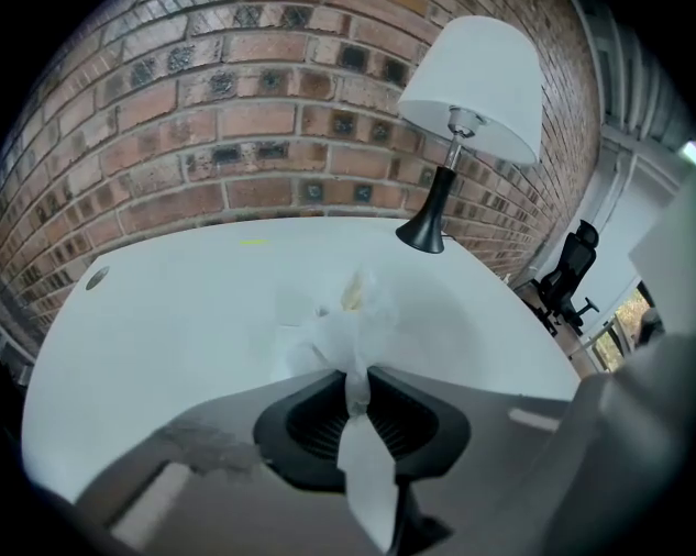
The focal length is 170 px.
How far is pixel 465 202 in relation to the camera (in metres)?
0.414

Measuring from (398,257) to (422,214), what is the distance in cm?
10.0

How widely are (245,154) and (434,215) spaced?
0.323 metres

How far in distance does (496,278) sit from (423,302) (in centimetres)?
20.6

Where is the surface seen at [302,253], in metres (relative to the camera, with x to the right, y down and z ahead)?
(-0.059, -0.033, 0.214)

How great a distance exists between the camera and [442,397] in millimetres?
59

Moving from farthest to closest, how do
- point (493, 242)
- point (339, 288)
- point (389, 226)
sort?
point (493, 242)
point (389, 226)
point (339, 288)

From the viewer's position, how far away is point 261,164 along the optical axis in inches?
8.83

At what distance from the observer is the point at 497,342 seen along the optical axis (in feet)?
0.467

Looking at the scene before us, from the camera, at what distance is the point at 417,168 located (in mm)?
310

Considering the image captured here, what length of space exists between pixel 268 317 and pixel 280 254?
9.7cm

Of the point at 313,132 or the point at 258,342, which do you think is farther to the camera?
the point at 313,132

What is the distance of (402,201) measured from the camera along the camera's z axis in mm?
357

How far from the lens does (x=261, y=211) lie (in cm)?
27.5

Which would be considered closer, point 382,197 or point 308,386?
point 308,386

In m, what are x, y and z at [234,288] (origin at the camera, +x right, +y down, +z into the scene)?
(-0.117, 0.010, 0.153)

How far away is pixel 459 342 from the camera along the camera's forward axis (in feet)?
0.457

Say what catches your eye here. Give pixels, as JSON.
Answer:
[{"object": "table", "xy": [161, 317]}, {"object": "brick wall", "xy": [216, 130]}, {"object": "lamp", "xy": [468, 97]}, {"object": "tissue", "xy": [339, 327]}]
